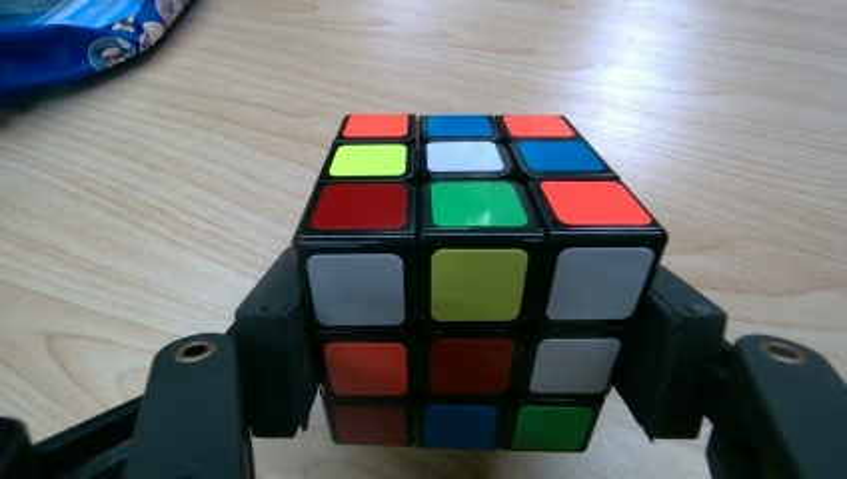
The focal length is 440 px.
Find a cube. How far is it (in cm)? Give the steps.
Pixel: (478, 290)
Opposite edges: (301, 275), (648, 286)
Size in pixels = √((648 - 301)² + (286 - 275)²) = 347 px
Physical size ≈ 5.4 cm
Depth = focal length × physical size / size in pixels = 440 × 5.4 / 347 = 6.8 cm
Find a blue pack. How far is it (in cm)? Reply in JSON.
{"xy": [90, 34], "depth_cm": 21.1}
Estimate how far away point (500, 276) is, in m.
0.066
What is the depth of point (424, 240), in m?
0.063
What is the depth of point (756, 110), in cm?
20.6
